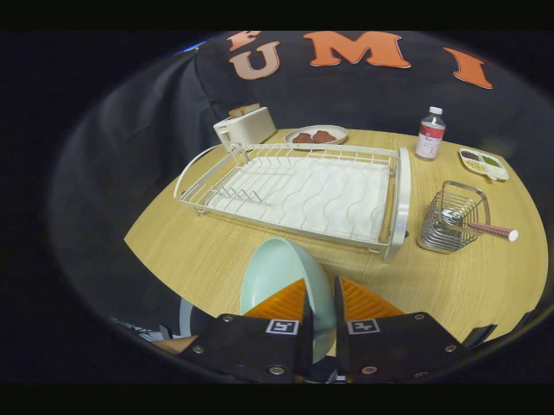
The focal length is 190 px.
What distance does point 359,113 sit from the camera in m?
0.543

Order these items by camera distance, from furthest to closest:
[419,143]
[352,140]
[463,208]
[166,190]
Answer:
1. [166,190]
2. [352,140]
3. [419,143]
4. [463,208]

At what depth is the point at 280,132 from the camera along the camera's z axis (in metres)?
0.652

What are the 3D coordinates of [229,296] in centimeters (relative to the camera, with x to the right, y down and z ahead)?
(-8.9, 16.8, 28.0)

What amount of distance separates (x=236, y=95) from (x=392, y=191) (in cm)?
82.2

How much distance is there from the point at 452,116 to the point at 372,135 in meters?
0.315

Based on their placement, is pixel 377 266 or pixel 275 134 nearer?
pixel 377 266

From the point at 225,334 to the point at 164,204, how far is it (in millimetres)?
628

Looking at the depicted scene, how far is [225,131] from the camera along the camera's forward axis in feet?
1.796

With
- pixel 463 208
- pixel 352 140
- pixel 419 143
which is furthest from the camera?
pixel 352 140

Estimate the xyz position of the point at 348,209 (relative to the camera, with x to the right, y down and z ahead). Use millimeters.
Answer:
(127, 4, 318)

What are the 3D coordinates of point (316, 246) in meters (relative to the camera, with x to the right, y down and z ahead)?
(0.062, 0.073, 0.294)

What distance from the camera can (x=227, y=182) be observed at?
19.92 inches

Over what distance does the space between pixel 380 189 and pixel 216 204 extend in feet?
1.222

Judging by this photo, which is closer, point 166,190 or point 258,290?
point 258,290

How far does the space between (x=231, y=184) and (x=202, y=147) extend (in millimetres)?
661

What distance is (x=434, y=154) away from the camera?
328mm

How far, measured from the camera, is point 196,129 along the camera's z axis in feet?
2.915

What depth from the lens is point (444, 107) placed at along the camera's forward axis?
0.333 metres

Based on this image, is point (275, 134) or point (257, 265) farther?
point (275, 134)

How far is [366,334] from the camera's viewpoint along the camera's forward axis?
55mm

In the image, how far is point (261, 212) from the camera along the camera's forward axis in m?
0.384

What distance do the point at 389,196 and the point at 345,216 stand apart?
0.103 meters
